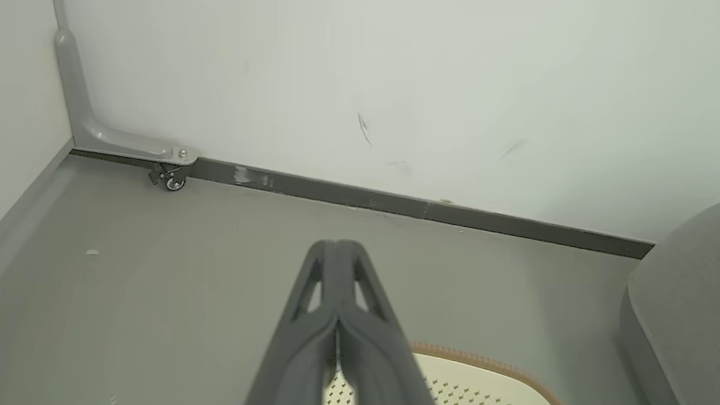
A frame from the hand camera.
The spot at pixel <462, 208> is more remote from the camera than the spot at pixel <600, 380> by 199 mm.
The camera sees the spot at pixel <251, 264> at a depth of 750 mm.
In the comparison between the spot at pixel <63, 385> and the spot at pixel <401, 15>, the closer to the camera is the spot at pixel <63, 385>.
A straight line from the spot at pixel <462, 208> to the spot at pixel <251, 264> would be 438 mm long.
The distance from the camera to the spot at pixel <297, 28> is 714 mm.
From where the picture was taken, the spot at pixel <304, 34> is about 718 mm away.
